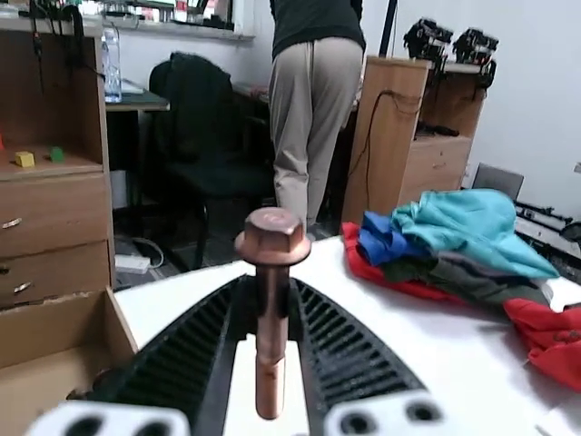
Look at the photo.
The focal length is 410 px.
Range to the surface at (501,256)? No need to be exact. ~46 centimeters
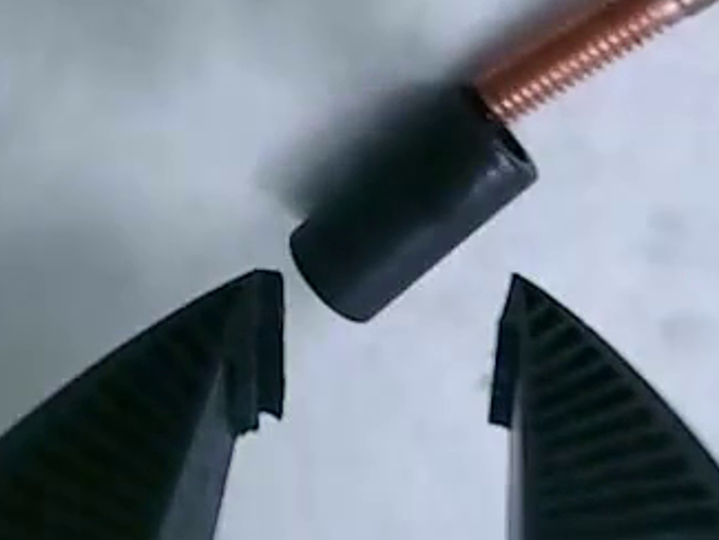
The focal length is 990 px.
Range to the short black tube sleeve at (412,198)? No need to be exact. ~15 centimeters
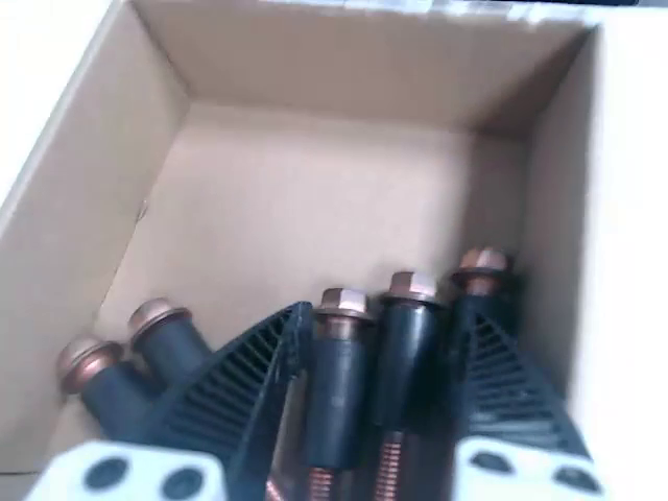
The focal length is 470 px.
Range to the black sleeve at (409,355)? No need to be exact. ~14 centimeters
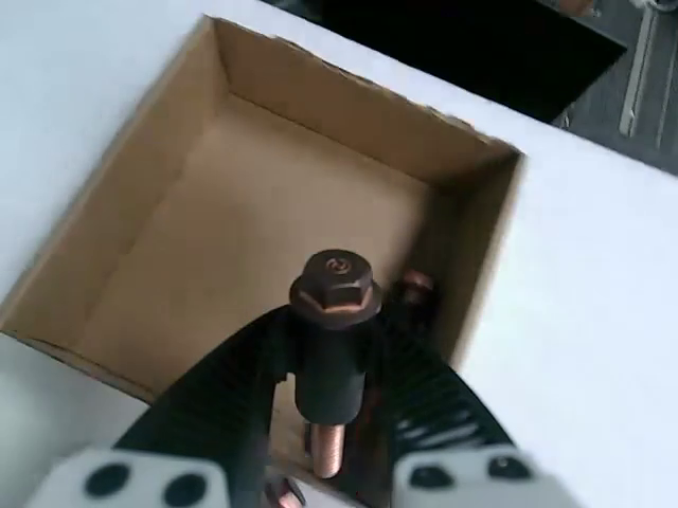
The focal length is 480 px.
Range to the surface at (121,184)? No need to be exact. ~20 centimeters
